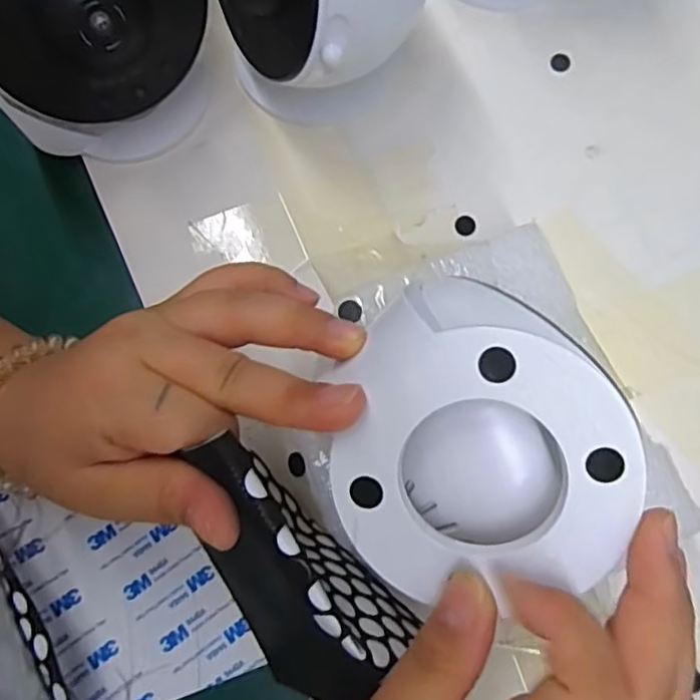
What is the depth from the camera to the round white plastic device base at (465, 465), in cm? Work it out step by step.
Opposite edges: (504, 293), (504, 614)
Real size across the view ≈ 10.0 cm
Size in pixels = 614 - 293 = 321 px
Focal length ≈ 640 px
Depth = focal length * real size / size in pixels = 640 * 10.0 / 321 = 19.9 cm
